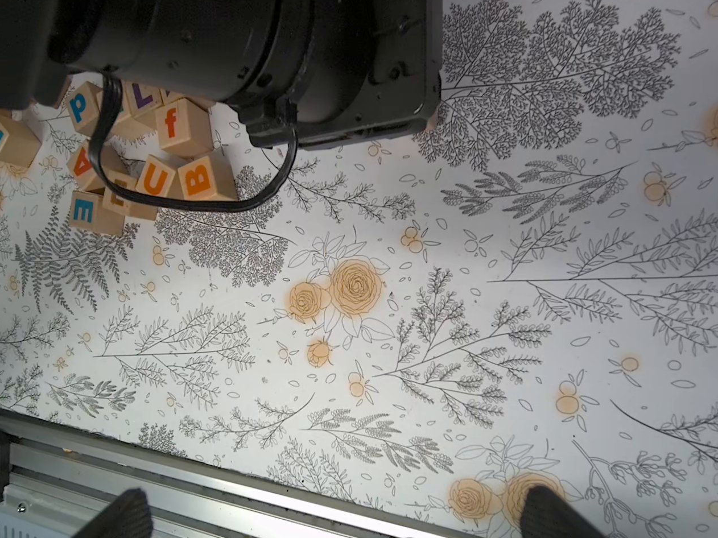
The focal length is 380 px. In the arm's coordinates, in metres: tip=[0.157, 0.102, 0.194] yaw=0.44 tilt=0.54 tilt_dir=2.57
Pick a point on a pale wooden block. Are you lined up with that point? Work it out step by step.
Pale wooden block: at (206, 178)
Where the gripper would land: (412, 364)
Error right in the image ≈ -0.148 m
Error up in the image ≈ 0.125 m
Image right, in the arm's axes = (cos(yaw), sin(yaw)) = (cos(0.44), sin(0.44)) = (0.905, 0.426)
Image up, in the arm's axes = (-sin(yaw), cos(yaw)) = (-0.426, 0.905)
Move = error right × image right + error up × image up = -0.148 × (0.905, 0.426) + 0.125 × (-0.426, 0.905) = (-0.187, 0.050) m
New position = tip + move = (0.157, 0.102) + (-0.187, 0.050) = (-0.030, 0.152) m
Distance to move = √((-0.187)² + 0.050²) = 0.194 m
Lined up (within 0.02 m)? 0.194 ≥ 0.02, so no
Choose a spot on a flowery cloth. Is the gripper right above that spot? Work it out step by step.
Flowery cloth: at (559, 294)
Where the gripper would land: (412, 364)
Error right in the image ≈ 0.092 m
Error up in the image ≈ 0.047 m
Image right, in the arm's axes = (cos(yaw), sin(yaw)) = (cos(0.44), sin(0.44)) = (0.905, 0.426)
Image up, in the arm's axes = (-sin(yaw), cos(yaw)) = (-0.426, 0.905)
Move = error right × image right + error up × image up = 0.092 × (0.905, 0.426) + 0.047 × (-0.426, 0.905) = (0.063, 0.082) m
New position = tip + move = (0.157, 0.102) + (0.063, 0.082) = (0.220, 0.184) m
Distance to move = √(0.063² + 0.082²) = 0.103 m
Lined up (within 0.02 m)? 0.103 ≥ 0.02, so no
